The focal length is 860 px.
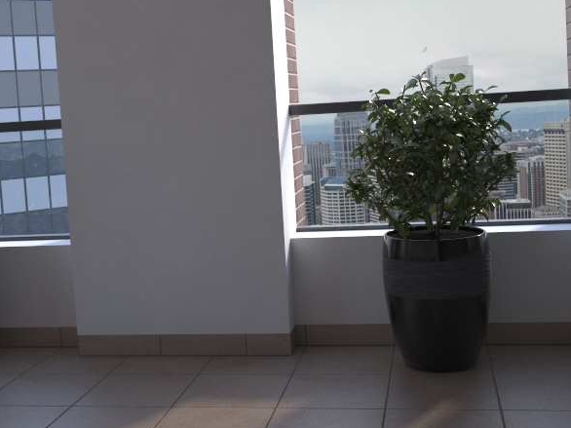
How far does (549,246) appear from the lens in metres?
3.76

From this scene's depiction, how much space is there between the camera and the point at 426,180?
3555 millimetres

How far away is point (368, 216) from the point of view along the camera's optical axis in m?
4.07

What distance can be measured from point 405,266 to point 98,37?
169 centimetres

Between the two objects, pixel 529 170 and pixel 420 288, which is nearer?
pixel 420 288

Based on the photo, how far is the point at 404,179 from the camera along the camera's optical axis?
3475 millimetres

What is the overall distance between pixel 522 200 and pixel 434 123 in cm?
97

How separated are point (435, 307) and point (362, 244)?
0.58 meters

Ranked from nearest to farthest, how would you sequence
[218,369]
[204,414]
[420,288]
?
[204,414] < [420,288] < [218,369]

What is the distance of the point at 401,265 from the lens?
11.3 ft

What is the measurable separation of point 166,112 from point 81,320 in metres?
1.05

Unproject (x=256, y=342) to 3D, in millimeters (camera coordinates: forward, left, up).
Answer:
(3880, 129, -571)

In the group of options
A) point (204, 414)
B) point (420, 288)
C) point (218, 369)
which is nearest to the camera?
point (204, 414)

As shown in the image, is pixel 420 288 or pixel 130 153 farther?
pixel 130 153

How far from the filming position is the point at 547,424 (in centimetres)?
293

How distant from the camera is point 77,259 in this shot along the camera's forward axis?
3971 millimetres

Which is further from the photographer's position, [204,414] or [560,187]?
[560,187]

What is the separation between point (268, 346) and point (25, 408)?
1.07m

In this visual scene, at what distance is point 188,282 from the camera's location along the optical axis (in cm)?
390

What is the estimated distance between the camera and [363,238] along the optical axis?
389cm

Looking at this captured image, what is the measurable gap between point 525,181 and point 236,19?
149 centimetres

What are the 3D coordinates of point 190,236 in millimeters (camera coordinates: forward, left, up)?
(3866, 425, -99)

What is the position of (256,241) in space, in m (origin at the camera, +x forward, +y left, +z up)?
(3.82, 0.13, -0.12)
